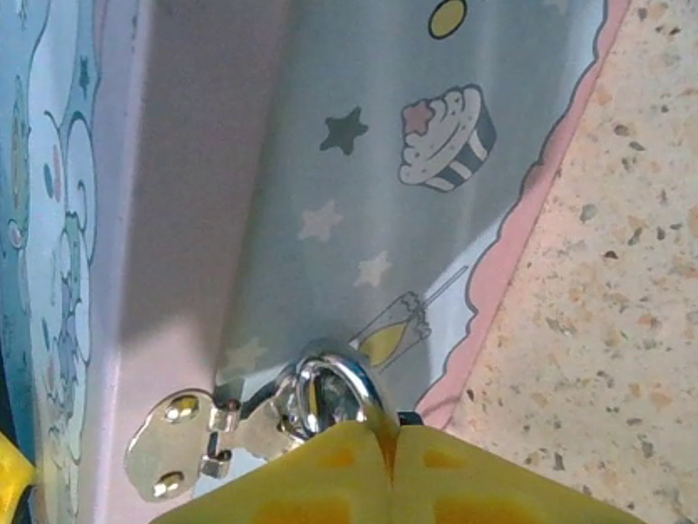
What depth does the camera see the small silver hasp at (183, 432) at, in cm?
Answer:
9.6 cm
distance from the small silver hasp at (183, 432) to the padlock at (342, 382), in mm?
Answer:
24 mm
